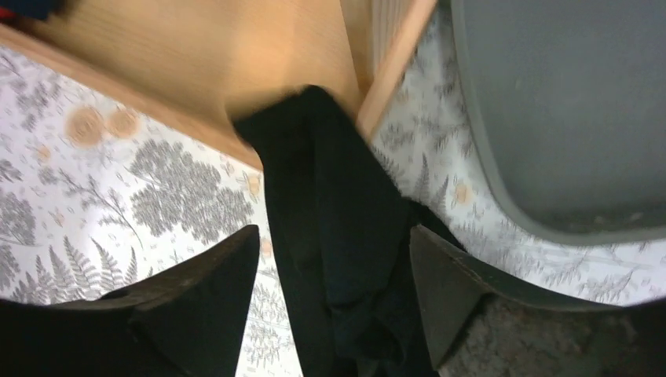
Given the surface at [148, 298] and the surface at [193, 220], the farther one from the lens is the surface at [193, 220].
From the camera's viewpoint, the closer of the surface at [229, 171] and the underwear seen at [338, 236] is the underwear seen at [338, 236].
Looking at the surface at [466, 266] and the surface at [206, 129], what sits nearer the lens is the surface at [466, 266].
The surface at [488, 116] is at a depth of 11.1 inches.
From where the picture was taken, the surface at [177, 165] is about 12.5 inches away.
